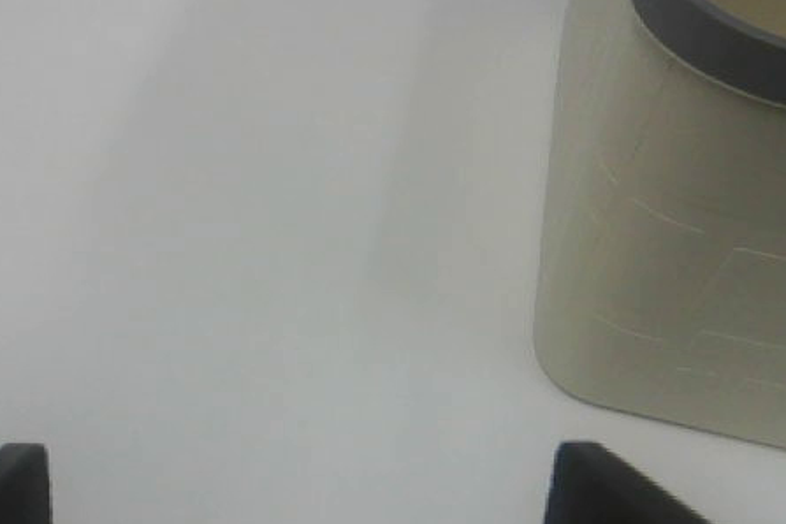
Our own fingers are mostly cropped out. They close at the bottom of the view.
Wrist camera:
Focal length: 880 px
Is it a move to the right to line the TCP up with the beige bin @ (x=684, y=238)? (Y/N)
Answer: Y
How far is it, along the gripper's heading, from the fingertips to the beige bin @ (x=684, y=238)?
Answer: 7.1 in
